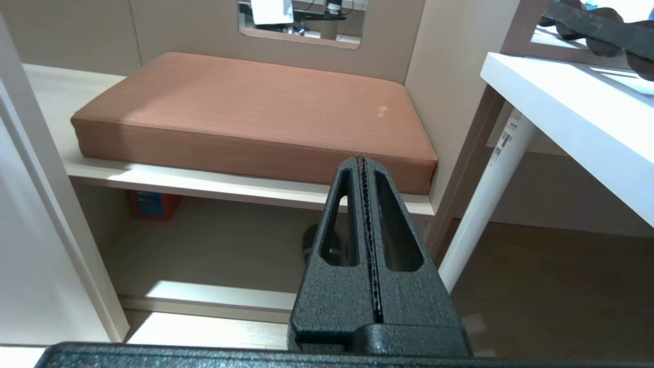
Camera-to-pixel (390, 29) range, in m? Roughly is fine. 0.88 m
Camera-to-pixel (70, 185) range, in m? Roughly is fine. 0.54 m
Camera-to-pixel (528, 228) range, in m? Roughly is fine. 1.24 m
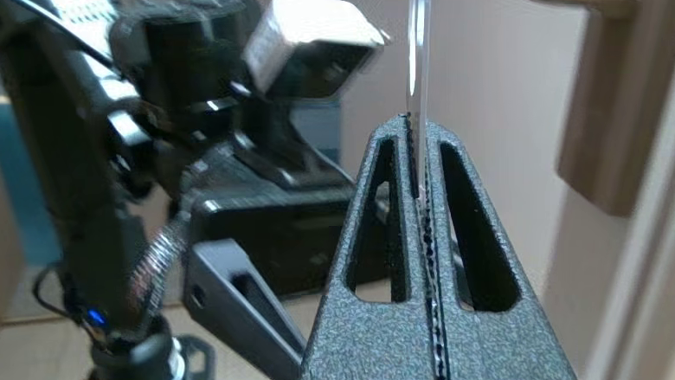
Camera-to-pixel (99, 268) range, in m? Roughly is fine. 0.50 m
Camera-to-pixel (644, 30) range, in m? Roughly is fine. 0.33 m
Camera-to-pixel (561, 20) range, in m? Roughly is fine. 0.46 m
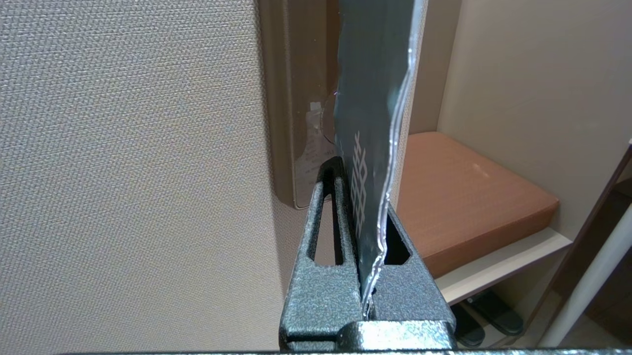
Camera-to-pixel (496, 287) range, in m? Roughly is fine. 0.99 m
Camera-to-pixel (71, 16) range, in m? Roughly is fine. 0.12 m
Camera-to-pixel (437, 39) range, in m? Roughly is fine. 0.89 m
